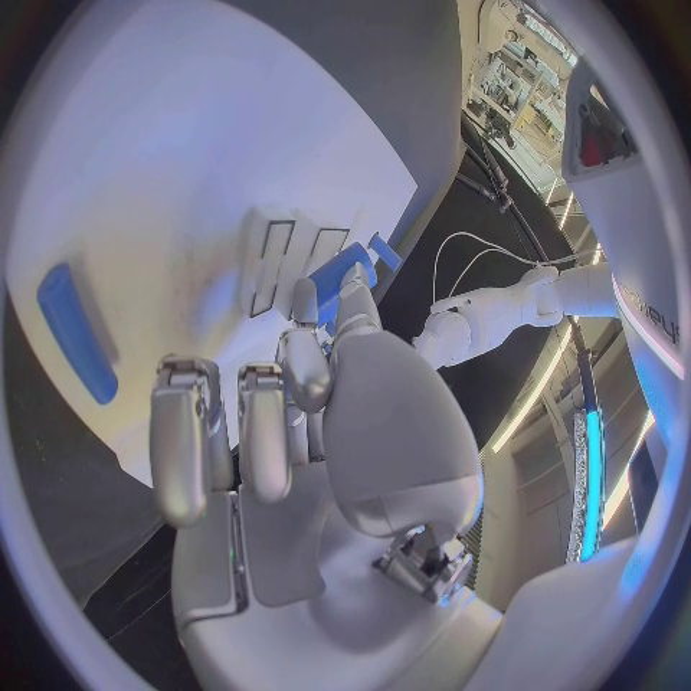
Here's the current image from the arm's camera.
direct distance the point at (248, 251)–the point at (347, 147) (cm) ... 8.3
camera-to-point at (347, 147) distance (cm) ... 10.2
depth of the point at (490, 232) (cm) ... 48.7
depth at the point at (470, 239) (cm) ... 52.9
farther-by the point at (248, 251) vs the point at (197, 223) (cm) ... 3.2
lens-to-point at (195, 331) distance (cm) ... 9.5
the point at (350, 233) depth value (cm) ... 18.1
